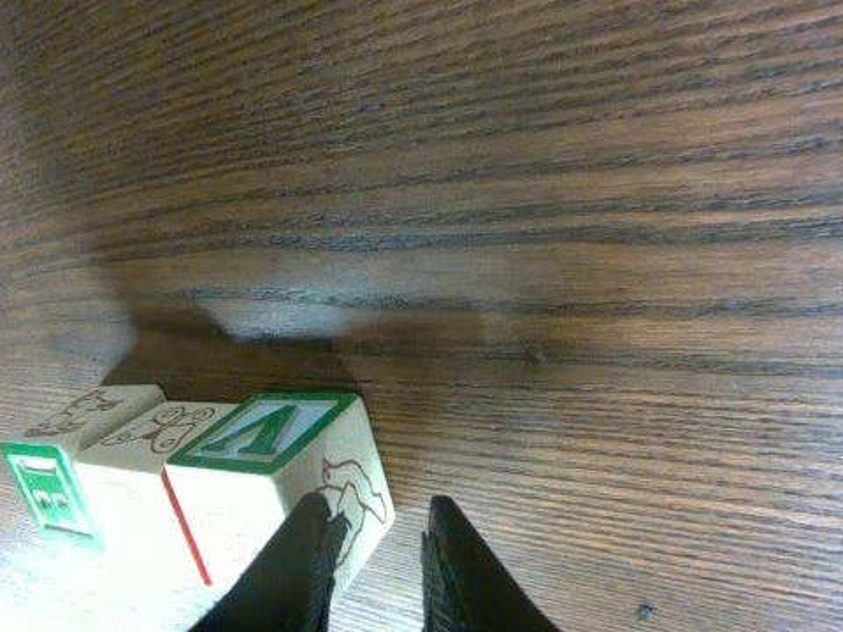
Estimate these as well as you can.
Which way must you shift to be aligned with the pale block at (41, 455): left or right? Pretty sure it's left.
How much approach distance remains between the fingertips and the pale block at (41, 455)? The pale block at (41, 455): 0.033 m.
